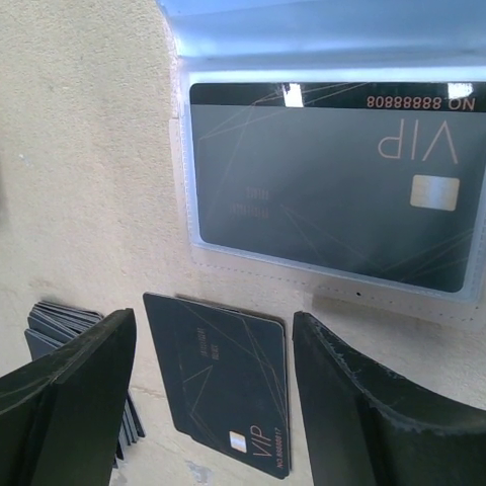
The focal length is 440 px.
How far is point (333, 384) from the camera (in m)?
0.086
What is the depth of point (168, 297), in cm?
19.3
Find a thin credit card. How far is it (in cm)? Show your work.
Location: (340, 164)
Edges: (195, 187), (481, 187)
Size in the image = 481 - 195 = 286 px
Physical size ≈ 8.5 cm
Distance = focal length × physical size / size in the image = 440 × 8.5 / 286 = 13.1 cm
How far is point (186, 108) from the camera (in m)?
0.140
